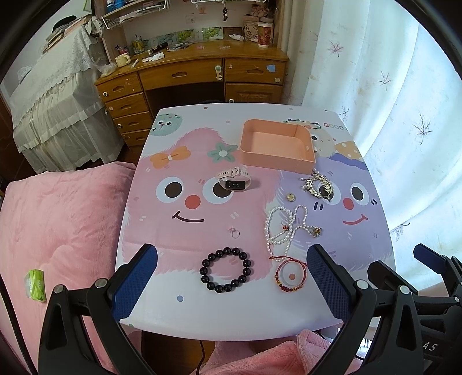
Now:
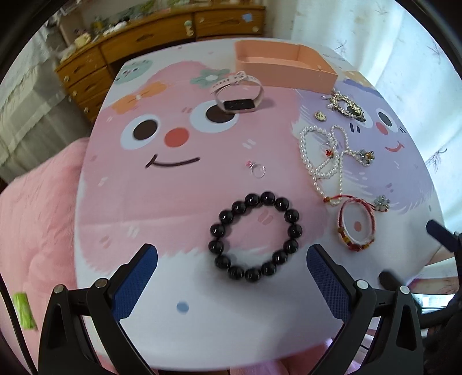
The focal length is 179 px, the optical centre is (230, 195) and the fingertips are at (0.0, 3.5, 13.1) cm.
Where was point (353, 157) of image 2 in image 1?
[305, 231]
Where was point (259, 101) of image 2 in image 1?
[248, 184]
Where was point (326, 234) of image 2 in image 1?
[267, 277]
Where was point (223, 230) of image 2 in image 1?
[208, 263]
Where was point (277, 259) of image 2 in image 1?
[233, 284]
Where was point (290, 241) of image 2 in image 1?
[242, 276]
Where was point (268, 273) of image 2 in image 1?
[226, 290]
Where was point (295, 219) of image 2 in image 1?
[248, 265]
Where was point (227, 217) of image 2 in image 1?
[212, 257]
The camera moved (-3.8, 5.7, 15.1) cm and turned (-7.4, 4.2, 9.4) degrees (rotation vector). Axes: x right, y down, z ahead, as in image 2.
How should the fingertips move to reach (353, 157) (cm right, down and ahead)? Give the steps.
Same point in image 1: (305, 231)
Lens distortion: too large to triangulate
Estimated depth: about 20.4 cm
Right of the camera: about 17.5 cm
Down from the camera: about -5.4 cm
Offset = (right, down, depth) - fingertips = (17.5, -5.4, 20.4) - (0.0, 3.5, 13.1) = (17.5, -8.9, 7.3) cm
If I closed now, would that point be between the fingertips? no
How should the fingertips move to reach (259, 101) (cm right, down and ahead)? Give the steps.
Same point in image 1: (248, 184)
Lens distortion: too large to triangulate
Estimated depth: about 22.5 cm
Right of the camera: about 4.2 cm
Down from the camera: about -13.4 cm
Offset = (right, down, depth) - fingertips = (4.2, -13.4, 22.5) - (0.0, 3.5, 13.1) = (4.2, -16.9, 9.4) cm
If I closed now, would that point be between the fingertips? no
